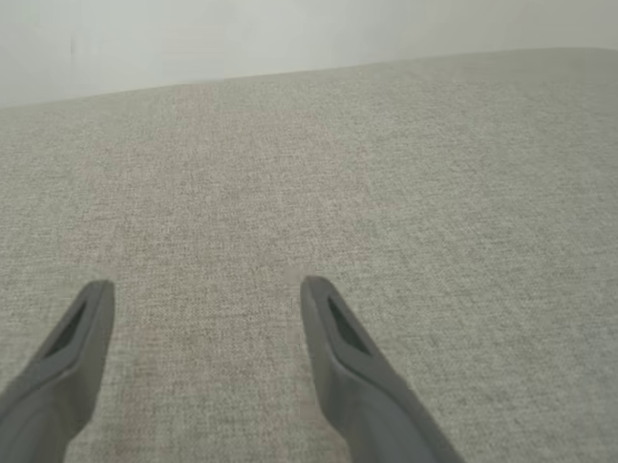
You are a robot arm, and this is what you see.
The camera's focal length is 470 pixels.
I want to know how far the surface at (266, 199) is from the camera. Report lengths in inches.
about 7.7 in

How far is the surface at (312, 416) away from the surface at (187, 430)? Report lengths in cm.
about 3.3 cm

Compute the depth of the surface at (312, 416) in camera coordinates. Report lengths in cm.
about 12.3 cm

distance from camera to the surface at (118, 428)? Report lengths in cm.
about 11.6 cm

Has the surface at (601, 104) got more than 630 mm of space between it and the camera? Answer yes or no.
no

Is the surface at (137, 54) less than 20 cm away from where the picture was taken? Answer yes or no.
no

